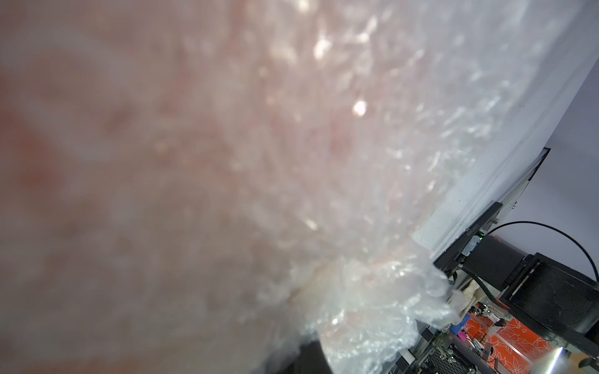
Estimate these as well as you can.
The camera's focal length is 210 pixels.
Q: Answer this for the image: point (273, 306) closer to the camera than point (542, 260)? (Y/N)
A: Y
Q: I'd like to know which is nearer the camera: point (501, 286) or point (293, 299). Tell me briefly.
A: Point (293, 299), it seems.
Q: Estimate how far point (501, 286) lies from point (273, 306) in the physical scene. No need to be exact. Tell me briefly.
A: Around 41 centimeters.
